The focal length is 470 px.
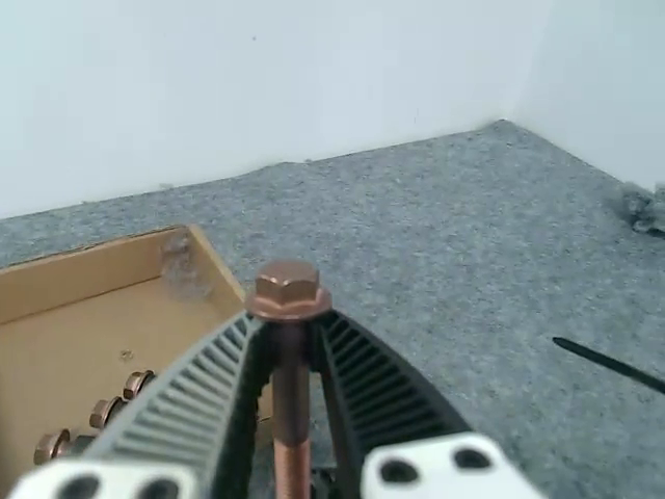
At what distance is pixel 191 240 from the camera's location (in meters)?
0.312

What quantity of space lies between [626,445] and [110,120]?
419 millimetres

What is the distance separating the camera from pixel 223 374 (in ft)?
0.306

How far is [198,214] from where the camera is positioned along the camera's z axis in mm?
405

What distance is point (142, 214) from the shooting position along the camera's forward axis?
1.296ft

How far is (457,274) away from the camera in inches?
14.82

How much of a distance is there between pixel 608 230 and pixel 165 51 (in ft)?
1.401

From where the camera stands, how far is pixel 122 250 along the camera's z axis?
0.992 ft

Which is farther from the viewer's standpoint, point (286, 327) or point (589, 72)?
point (589, 72)

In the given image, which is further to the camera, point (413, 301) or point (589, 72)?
point (589, 72)

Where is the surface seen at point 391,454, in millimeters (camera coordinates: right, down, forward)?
(9, 31, 72)

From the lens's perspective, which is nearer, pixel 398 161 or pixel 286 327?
pixel 286 327

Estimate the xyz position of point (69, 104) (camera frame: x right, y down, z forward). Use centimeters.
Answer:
(-19.3, -10.9, 34.7)

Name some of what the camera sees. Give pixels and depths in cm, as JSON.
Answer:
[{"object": "bolt", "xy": [290, 293], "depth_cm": 10.4}]

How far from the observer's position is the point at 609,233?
1.473 ft

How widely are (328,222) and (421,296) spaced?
0.111 metres

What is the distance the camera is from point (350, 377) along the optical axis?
0.299ft

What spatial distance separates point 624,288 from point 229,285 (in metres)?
0.320
